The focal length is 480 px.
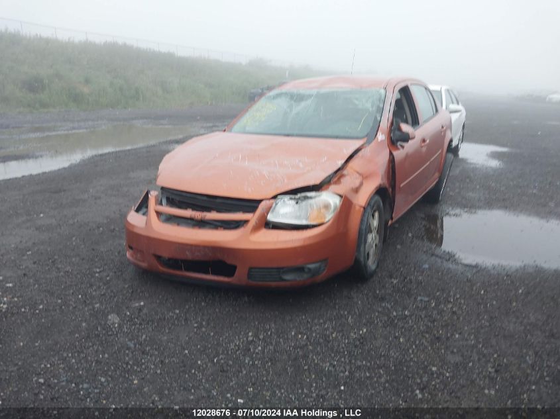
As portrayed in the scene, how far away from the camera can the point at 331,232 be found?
3352 mm

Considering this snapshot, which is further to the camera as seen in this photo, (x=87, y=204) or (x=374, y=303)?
(x=87, y=204)

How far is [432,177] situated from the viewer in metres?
5.82

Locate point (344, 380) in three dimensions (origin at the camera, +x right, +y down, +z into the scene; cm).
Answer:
(36, 95, 267)

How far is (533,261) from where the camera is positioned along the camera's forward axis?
449 cm

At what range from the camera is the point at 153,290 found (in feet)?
12.2

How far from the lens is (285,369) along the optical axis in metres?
2.77

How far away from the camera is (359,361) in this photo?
2840mm

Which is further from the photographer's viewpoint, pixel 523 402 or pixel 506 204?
pixel 506 204

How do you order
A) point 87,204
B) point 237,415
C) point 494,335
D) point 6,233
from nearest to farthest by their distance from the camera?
1. point 237,415
2. point 494,335
3. point 6,233
4. point 87,204

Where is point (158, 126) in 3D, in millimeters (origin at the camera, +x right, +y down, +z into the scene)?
(-4125, -2802, 16219)

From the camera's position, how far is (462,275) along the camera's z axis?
410 cm

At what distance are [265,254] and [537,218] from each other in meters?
4.18

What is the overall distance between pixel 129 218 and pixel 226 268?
3.13 feet

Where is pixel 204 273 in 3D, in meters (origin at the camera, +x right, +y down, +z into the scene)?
(-0.54, 0.45, 3.41)

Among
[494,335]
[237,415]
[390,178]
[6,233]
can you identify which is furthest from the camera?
[6,233]

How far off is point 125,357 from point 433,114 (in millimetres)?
4660

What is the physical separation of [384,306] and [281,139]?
1.69 m

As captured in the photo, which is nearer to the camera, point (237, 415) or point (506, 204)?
point (237, 415)

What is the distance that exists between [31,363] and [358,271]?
2.31m

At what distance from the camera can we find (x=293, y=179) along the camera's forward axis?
11.3 feet

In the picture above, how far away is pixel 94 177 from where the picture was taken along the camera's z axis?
7.70m

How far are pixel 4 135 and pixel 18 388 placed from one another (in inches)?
488
